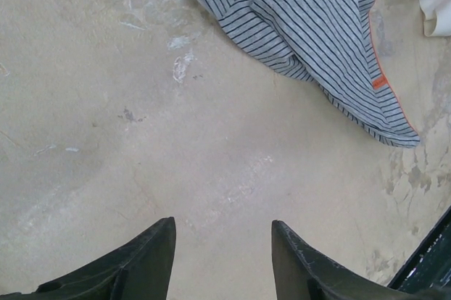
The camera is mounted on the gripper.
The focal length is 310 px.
Tell me the sideways distance I'd have to cover to line up with the striped cloth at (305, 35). -> 0.069 m to the right
How far away along the pointing direction is the striped cloth from the gripper fingertips? -> 0.203 m
